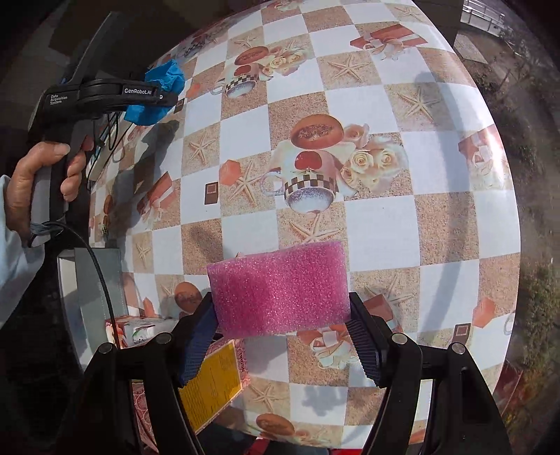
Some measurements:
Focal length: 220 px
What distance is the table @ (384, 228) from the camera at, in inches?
approximately 6.9 inches

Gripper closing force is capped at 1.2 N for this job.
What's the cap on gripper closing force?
The closing force is capped at 1.2 N.

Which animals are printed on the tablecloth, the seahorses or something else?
Not seahorses, they're starfish

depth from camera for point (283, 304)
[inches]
approximately 3.9 inches

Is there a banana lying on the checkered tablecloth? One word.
No

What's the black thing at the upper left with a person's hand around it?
A handheld gripper

